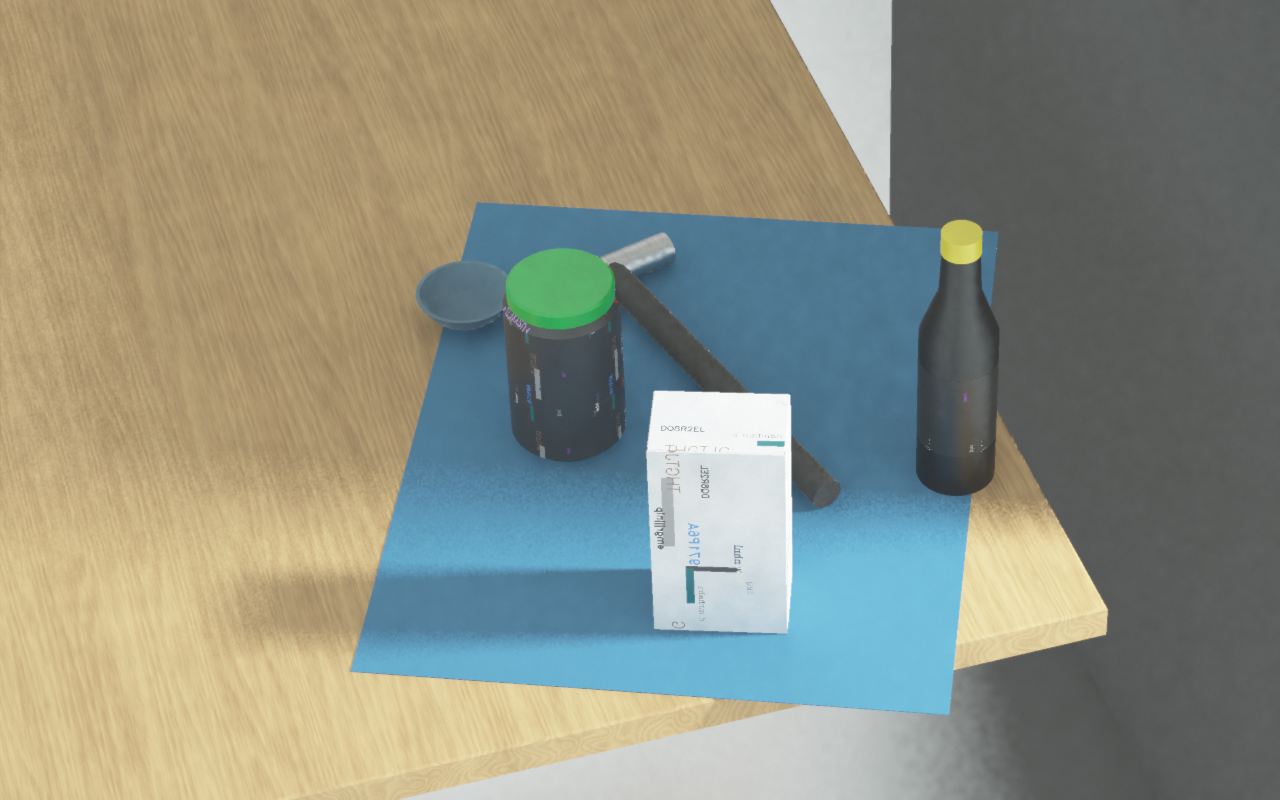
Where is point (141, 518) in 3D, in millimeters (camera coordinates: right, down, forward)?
(-379, 90, 2898)

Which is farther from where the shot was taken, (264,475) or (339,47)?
(339,47)

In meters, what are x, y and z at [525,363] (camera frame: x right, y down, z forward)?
(-0.086, -0.027, 2.869)

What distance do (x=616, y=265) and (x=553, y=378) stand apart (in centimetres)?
22.6

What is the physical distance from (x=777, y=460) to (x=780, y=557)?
0.093m

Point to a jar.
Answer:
(564,355)

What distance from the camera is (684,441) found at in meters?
2.677

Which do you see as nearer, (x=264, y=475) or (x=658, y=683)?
(x=658, y=683)

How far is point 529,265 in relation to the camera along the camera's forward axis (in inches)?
113.24

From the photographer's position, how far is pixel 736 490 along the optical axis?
8.824ft

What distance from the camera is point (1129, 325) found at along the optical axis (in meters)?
3.541

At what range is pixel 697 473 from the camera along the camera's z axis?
2.682m

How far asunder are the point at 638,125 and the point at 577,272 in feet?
1.345

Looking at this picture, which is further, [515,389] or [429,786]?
[515,389]

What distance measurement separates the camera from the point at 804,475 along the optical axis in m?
2.875

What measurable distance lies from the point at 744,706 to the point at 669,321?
39.2 cm

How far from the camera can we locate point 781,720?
3.858m

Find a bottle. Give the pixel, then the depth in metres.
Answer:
(957, 372), 2.804 metres

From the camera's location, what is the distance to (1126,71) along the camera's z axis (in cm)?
340.0
